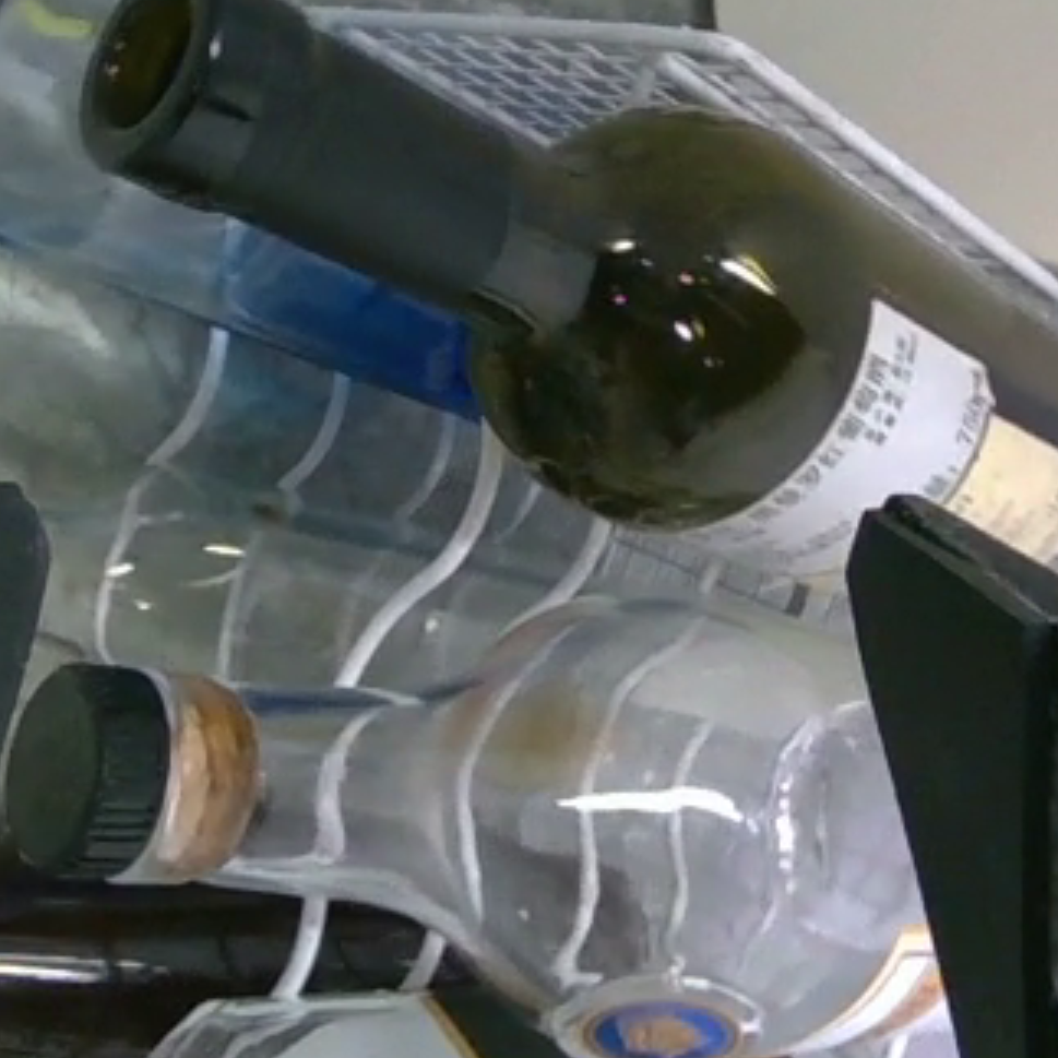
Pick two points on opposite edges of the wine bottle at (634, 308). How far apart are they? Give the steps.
Physical size ≈ 6.7 cm
Edges: (529, 460), (759, 130)
Size in the image = √((759 − 529)² + (460 − 130)²) = 402 px
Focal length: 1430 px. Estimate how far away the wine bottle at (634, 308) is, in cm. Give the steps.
Depth = focal length × physical size ÷ size in the image = 1430 × 6.7 ÷ 402 = 23.8 cm
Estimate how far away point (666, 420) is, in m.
0.226
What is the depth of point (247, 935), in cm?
32.3
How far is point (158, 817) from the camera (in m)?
0.191
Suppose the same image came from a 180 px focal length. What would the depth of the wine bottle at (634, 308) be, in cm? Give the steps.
Depth = focal length × physical size ÷ size in the image = 180 × 6.7 ÷ 402 = 3.0 cm
